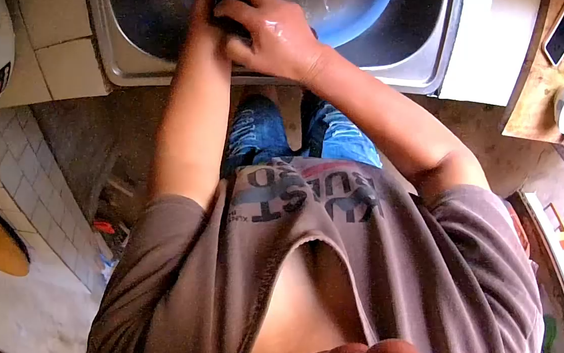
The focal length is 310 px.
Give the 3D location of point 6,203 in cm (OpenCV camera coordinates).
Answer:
(-71.7, 9.1, 57.9)

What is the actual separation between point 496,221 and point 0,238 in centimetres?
115.5

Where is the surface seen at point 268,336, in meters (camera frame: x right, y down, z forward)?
(-0.007, 0.124, 0.217)

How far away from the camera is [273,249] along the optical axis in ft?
0.874

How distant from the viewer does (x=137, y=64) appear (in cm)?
39.7

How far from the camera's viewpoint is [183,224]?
0.271 meters

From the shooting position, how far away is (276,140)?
742mm

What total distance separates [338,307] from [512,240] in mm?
166

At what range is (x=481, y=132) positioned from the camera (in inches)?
53.37

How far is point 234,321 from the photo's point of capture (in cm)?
21.1

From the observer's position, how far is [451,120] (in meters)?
1.293

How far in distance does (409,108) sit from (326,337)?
0.841ft

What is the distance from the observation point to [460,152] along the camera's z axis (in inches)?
12.43

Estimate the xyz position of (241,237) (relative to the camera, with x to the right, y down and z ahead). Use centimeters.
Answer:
(-3.5, 5.4, 27.0)

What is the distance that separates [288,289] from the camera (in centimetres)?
25.0
